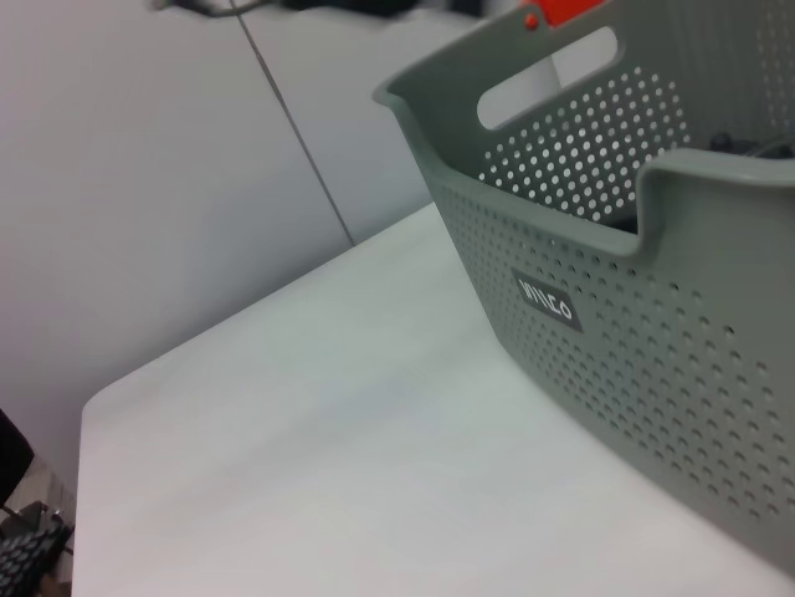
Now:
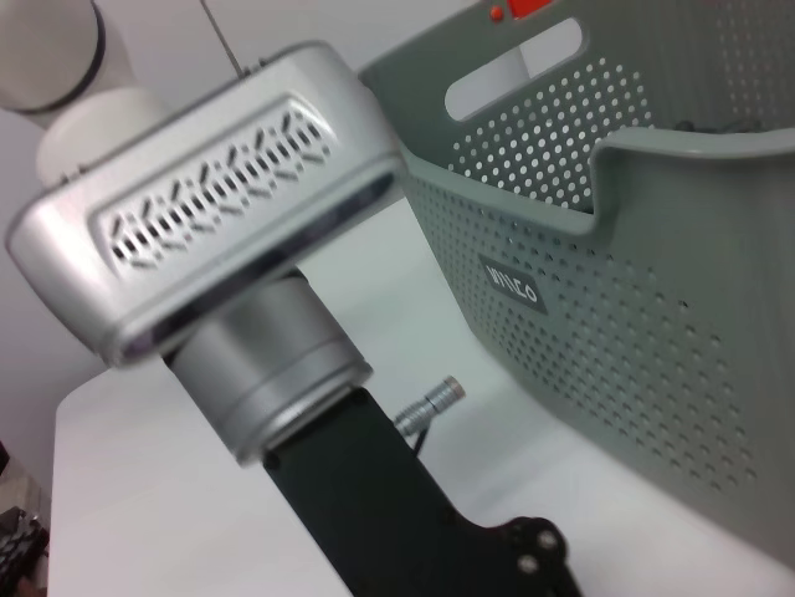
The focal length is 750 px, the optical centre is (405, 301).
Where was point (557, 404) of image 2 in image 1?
[588, 421]
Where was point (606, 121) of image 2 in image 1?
[641, 131]
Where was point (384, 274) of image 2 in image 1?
[410, 281]
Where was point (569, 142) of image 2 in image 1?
[602, 152]
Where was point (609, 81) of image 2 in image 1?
[644, 91]
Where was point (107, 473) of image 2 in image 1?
[132, 476]
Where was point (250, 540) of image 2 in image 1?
[274, 549]
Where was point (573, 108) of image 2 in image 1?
[607, 118]
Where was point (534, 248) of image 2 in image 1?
[572, 265]
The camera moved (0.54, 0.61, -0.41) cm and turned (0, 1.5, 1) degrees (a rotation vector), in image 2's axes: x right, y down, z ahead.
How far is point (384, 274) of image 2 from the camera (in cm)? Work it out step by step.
Match in image 1: (410, 281)
Lens distortion: small
Corrected for the turn = (410, 281) rotated by (0, -1.5, -1) degrees = (390, 281)
Disparity in y = 281 - 274 = 7 px, too small to triangulate
Depth: about 66.9 cm
